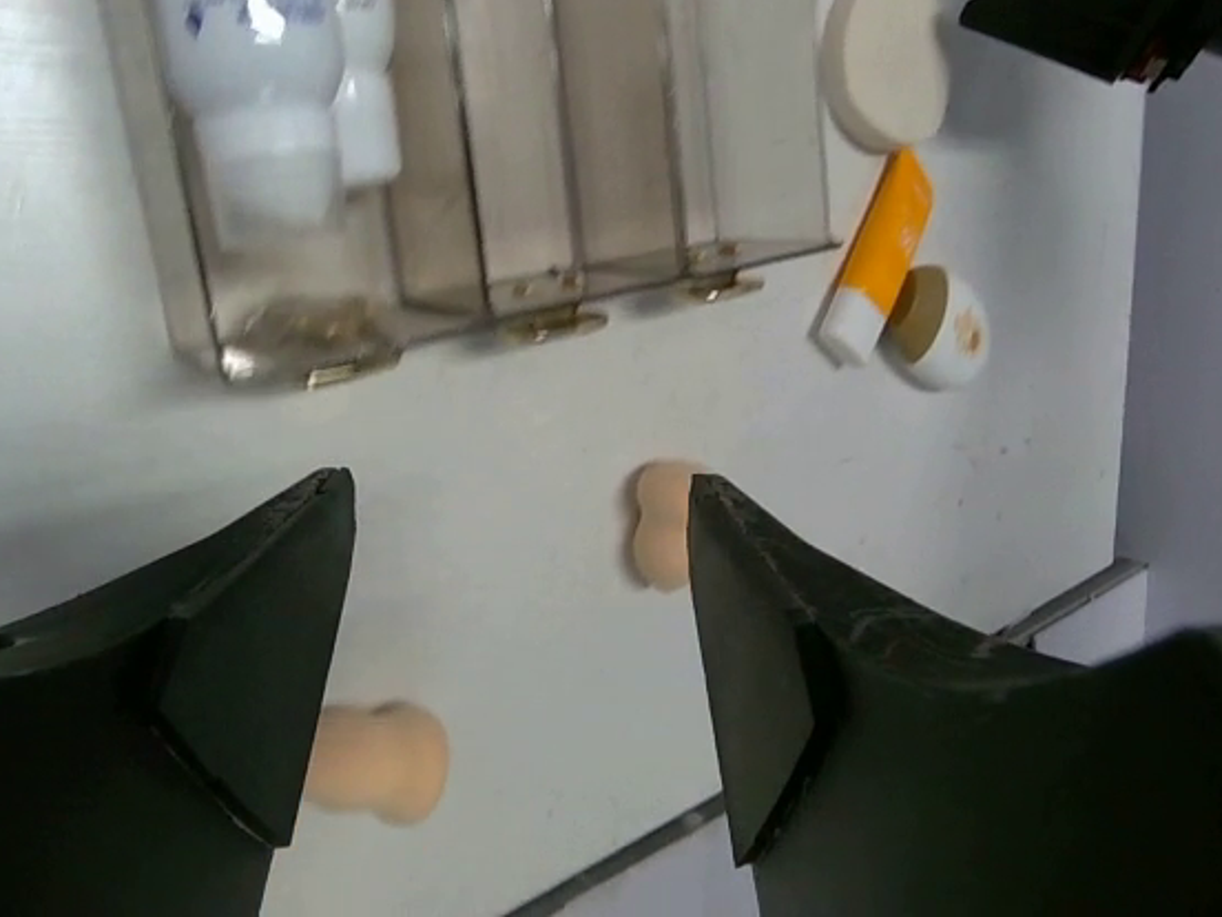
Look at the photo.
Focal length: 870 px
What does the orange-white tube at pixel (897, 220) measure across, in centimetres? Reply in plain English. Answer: About 3.3 centimetres, judging by the image.
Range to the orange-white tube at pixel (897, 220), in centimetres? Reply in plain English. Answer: I'd estimate 44.2 centimetres.
